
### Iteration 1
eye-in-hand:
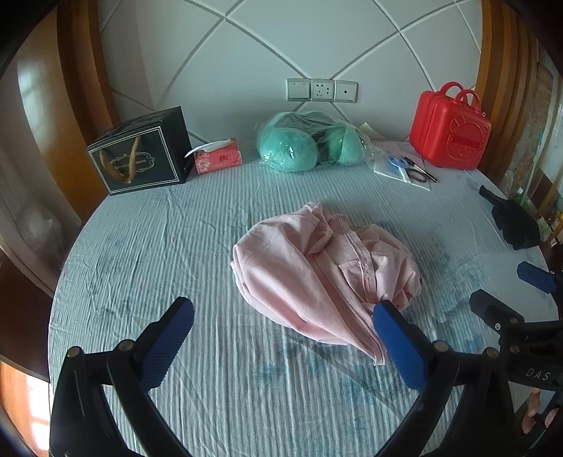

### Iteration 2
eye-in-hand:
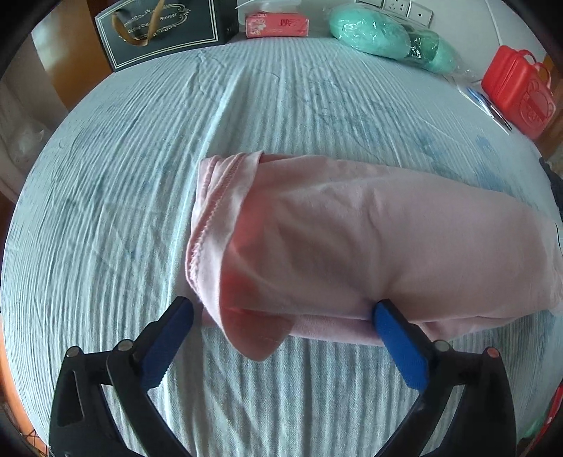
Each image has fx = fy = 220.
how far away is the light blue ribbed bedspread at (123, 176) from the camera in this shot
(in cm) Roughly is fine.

15

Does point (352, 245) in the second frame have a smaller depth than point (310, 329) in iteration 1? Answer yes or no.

Yes

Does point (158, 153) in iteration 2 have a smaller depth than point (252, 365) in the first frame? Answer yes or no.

Yes

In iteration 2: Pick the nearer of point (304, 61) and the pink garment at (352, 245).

pink garment at (352, 245)

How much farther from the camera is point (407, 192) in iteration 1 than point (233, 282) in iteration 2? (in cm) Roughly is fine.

36

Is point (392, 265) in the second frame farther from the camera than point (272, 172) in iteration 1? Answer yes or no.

No

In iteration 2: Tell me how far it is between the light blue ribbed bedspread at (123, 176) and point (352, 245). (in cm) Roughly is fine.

19

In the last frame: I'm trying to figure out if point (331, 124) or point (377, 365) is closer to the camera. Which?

point (377, 365)

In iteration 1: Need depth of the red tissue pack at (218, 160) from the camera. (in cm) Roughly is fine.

50

